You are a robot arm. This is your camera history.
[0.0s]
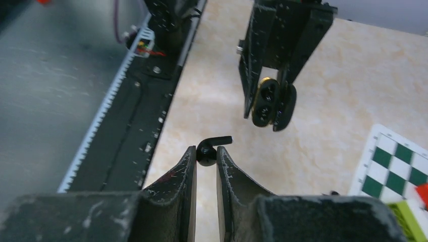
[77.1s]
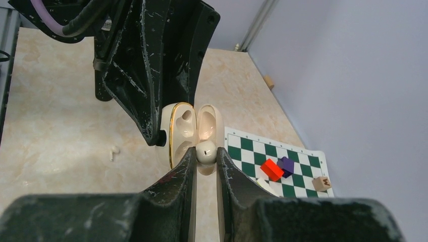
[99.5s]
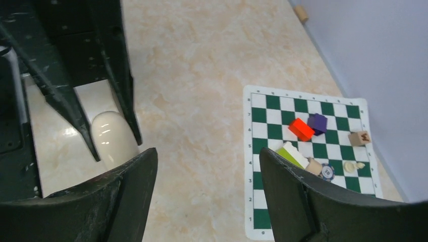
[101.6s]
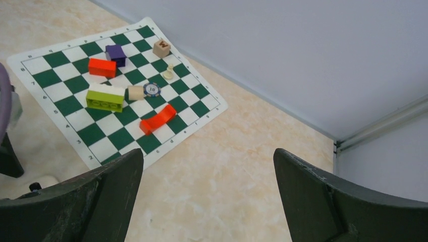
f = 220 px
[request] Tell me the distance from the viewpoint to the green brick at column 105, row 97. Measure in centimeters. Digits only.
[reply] 41.3
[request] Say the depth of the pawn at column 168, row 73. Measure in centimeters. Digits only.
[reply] 52.3
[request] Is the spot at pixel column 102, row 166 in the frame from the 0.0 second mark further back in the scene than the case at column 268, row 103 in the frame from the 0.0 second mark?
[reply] yes
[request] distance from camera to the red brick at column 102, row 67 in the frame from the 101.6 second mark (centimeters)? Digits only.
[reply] 45.0
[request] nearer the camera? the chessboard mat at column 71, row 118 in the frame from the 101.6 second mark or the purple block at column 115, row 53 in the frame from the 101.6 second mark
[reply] chessboard mat
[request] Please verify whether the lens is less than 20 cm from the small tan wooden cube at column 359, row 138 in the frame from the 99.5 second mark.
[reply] no
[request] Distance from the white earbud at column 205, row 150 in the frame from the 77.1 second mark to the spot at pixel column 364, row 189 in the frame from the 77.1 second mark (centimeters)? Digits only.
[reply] 59.2
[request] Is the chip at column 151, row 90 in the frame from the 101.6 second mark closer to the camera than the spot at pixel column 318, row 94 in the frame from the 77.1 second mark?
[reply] yes
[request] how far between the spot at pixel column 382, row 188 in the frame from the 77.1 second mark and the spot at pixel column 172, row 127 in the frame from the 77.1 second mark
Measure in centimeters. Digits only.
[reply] 59.0
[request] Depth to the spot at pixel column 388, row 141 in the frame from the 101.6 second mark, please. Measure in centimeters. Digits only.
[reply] 54.4
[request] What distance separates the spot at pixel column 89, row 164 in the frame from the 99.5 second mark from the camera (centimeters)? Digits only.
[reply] 40.6
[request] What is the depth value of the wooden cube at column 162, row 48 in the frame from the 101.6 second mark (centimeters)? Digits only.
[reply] 53.3
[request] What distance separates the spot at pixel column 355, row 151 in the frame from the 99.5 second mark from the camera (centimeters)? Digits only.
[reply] 52.5
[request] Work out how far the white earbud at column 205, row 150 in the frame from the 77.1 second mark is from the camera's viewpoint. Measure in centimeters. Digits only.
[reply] 14.1
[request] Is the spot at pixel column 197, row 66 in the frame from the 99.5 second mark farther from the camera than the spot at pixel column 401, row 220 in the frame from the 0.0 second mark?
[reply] yes
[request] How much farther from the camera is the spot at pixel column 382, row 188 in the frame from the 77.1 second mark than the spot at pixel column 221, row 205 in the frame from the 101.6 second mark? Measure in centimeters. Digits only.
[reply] 9.6
